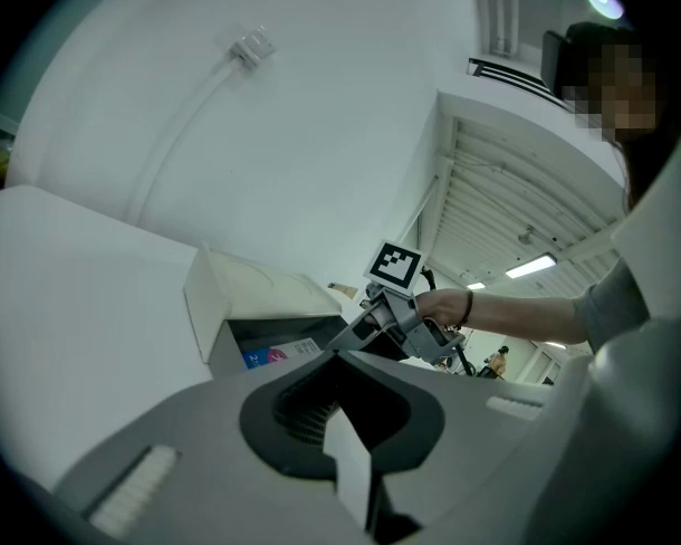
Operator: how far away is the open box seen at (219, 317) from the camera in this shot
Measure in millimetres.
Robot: 137mm.
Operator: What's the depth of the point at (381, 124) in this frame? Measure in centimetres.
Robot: 66.0cm.
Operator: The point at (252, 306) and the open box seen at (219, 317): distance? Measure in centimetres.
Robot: 4.1cm.
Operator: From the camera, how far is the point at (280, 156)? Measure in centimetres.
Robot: 44.6cm.
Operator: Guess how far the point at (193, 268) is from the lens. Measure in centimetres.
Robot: 18.7cm.
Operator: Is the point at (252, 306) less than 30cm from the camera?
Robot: Yep.
